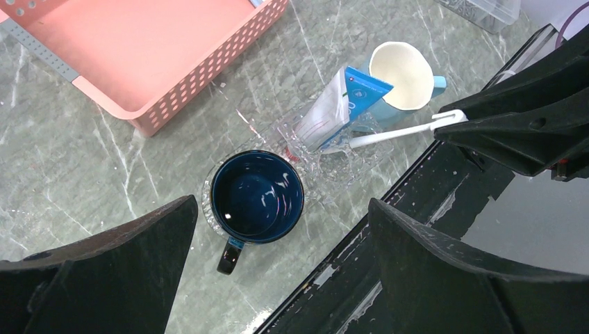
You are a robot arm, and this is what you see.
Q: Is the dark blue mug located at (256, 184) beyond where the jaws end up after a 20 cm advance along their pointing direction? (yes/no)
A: No
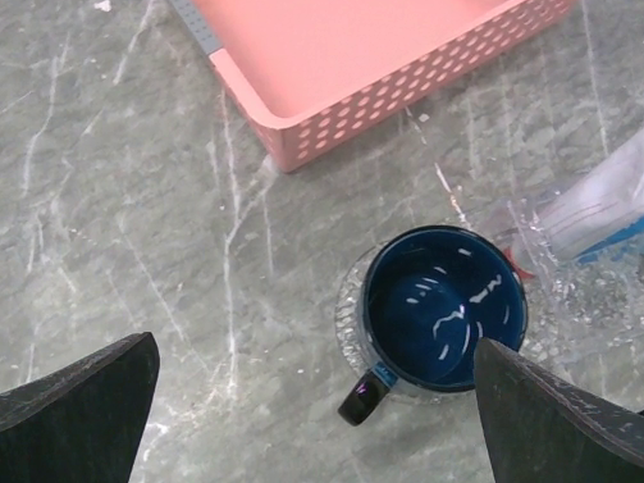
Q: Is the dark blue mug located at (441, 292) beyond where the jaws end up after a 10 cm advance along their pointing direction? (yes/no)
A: Yes
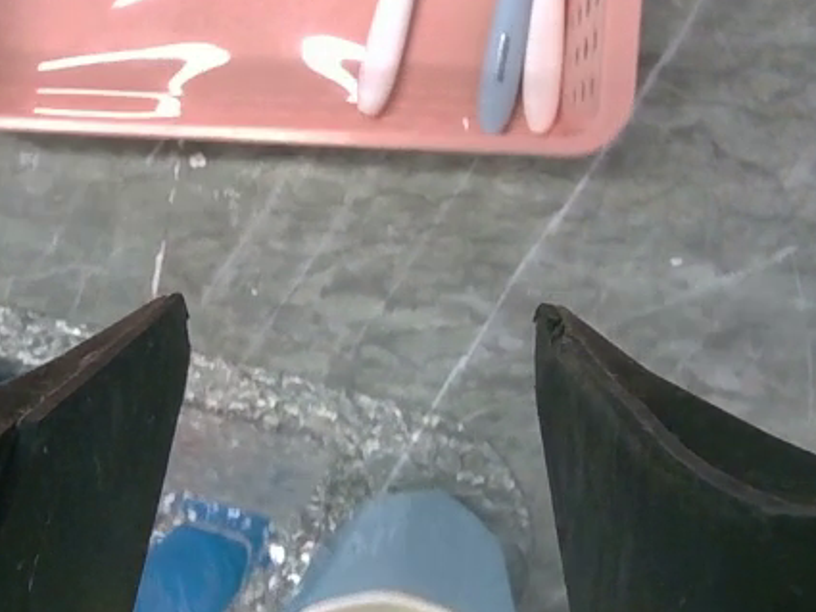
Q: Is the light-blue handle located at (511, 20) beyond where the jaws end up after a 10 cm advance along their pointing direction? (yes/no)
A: Yes
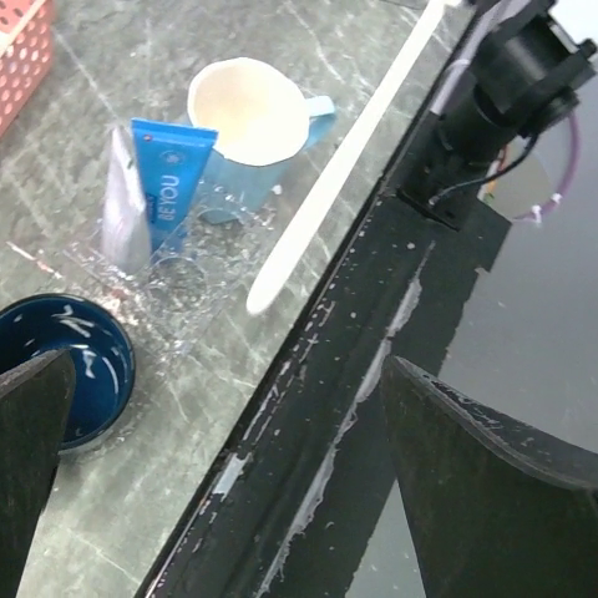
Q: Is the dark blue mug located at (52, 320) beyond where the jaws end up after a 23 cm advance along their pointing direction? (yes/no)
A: No
